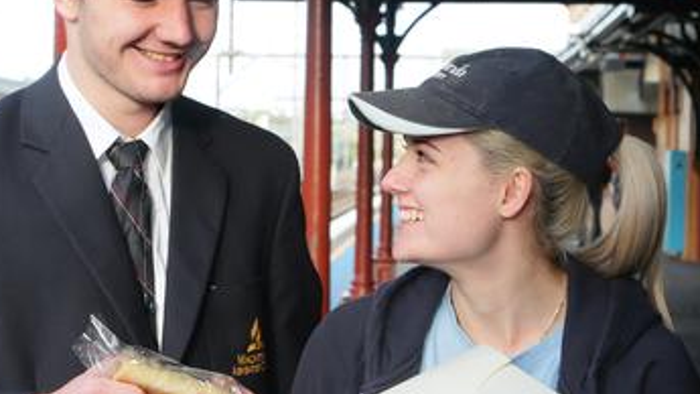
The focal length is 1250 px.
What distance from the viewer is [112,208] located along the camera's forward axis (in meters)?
1.98

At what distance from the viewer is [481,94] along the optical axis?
1.79 metres

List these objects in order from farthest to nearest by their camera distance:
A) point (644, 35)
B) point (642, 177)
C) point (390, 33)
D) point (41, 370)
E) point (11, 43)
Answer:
point (11, 43)
point (644, 35)
point (390, 33)
point (642, 177)
point (41, 370)

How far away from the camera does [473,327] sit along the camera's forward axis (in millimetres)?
1934

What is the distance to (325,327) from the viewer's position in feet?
6.28

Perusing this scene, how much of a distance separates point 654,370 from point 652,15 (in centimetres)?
1591

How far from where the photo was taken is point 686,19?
50.8 ft

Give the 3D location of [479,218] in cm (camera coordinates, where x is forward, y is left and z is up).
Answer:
(185, -19, -3)

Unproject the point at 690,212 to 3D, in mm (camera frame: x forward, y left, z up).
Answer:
(24260, -6636, -296)

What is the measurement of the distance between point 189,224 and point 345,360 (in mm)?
349

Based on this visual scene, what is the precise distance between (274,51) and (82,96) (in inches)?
1438

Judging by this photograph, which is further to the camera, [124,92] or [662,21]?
[662,21]

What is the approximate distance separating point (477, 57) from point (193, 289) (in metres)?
0.57

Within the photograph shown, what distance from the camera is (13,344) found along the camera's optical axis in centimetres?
189

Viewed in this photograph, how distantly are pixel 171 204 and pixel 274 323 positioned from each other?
0.29m

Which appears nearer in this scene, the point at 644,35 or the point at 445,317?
the point at 445,317

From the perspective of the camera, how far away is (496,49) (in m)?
1.87

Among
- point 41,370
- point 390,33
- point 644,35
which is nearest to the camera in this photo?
point 41,370

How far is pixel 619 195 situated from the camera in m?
2.23

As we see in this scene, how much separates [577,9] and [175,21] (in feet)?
115

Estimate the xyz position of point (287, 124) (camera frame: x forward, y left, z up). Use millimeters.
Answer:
(44872, 2247, 2572)

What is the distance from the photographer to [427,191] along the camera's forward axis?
1859 millimetres

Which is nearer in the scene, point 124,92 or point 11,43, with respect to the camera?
point 124,92
